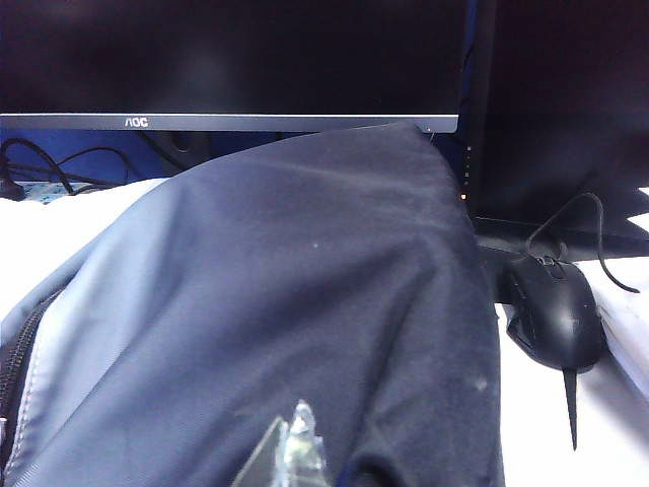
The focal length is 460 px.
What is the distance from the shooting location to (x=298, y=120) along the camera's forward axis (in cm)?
45.2

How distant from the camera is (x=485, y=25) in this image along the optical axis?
399mm

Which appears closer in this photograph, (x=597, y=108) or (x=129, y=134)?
(x=597, y=108)

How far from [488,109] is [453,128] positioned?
0.034 meters

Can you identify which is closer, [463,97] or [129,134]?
[463,97]

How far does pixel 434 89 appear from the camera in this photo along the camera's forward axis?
17.01 inches

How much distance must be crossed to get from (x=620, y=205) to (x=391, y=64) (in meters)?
0.253

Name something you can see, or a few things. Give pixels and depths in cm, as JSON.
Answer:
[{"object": "black mouse", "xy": [553, 314], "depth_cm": 37.9}]

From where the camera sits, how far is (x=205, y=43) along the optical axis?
0.430 metres

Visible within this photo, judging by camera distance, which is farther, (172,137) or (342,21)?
(172,137)

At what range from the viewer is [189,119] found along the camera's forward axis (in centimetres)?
46.4

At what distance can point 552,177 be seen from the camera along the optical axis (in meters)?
0.446

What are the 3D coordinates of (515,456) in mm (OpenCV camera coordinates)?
(118, 136, 295)

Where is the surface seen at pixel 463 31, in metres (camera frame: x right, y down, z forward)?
(0.118, -0.185, 0.409)

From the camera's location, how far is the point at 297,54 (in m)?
0.427

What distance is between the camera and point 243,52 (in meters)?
0.431

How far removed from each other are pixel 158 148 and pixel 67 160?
14.0cm

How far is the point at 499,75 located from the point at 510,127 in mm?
48
